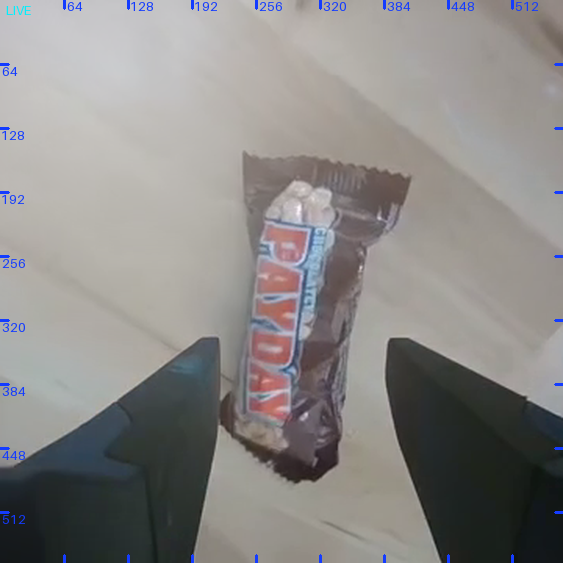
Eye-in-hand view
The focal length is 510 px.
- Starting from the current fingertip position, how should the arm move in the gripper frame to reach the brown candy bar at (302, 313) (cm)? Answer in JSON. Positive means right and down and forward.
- {"right_cm": -0.2, "down_cm": -0.1, "forward_cm": 2.6}
